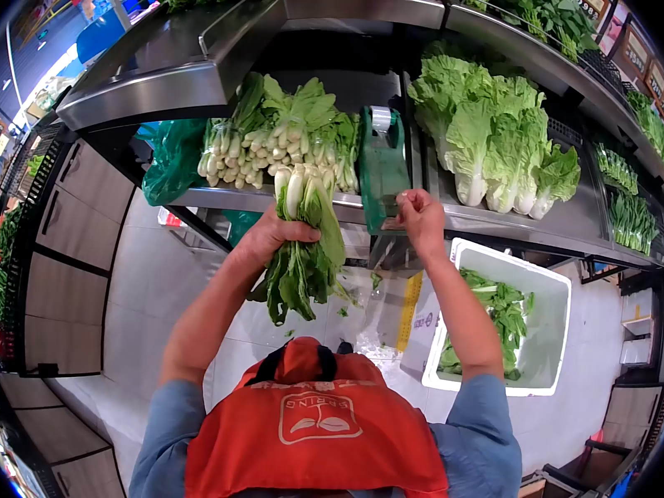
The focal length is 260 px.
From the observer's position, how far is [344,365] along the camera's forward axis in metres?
0.459

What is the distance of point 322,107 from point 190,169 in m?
0.340

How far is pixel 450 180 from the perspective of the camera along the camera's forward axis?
0.606 m

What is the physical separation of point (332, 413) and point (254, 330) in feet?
3.803

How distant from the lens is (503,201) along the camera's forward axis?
547 mm

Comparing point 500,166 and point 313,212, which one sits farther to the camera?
point 500,166

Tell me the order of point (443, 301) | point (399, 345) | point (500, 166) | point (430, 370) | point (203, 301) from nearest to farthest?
point (203, 301) < point (443, 301) < point (500, 166) < point (430, 370) < point (399, 345)

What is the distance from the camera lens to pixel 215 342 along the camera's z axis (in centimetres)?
31.5

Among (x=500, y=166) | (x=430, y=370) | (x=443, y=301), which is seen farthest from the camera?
(x=430, y=370)

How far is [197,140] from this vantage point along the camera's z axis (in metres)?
0.544

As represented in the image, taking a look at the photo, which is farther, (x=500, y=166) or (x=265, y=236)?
(x=500, y=166)

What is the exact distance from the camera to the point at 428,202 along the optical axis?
1.256ft

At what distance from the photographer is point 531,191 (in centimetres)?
53.7

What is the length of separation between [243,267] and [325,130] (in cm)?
38.0

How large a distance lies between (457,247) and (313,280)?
1.748 ft

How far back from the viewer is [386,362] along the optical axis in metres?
1.238

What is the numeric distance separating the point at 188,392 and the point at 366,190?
50.3 cm

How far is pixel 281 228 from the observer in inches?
12.32

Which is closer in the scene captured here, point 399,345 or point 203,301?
point 203,301

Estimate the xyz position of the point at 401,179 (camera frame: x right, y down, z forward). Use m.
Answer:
(0.156, -0.154, 0.540)

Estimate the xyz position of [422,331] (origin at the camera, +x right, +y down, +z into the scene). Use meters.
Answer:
(0.287, 0.259, 0.743)

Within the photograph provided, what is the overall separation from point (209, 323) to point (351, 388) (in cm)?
20.7

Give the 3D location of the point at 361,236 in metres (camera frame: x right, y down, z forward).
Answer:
(0.167, -0.069, 1.420)
